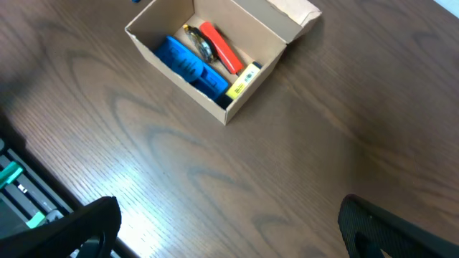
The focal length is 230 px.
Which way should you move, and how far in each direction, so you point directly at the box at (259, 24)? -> right: 4.4 centimeters, up: 6.8 centimeters
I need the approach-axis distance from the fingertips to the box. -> ~29.9 centimeters
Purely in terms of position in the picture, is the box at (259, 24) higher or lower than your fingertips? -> higher
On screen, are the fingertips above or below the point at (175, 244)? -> above
